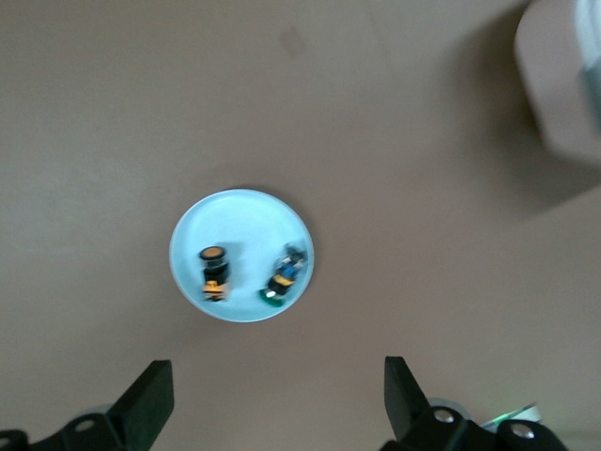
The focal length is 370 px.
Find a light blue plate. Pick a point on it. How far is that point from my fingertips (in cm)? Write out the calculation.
Where the fingertips would meet: pixel (280, 367), depth ≈ 16.4 cm
Light blue plate: pixel (249, 223), depth ≈ 48.1 cm
Ahead = object depth - fingertip depth = 48.1 - 16.4 = 31.7 cm
Right of the fingertips ≈ -6.1 cm
Down from the fingertips ≈ -7.1 cm
Distance = √(ahead² + right² + down²) = √(31.7² + (-6.1)² + (-7.1)²) = 33.1 cm
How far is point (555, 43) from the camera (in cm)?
33.7
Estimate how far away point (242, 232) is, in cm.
48.5
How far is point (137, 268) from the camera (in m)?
0.50
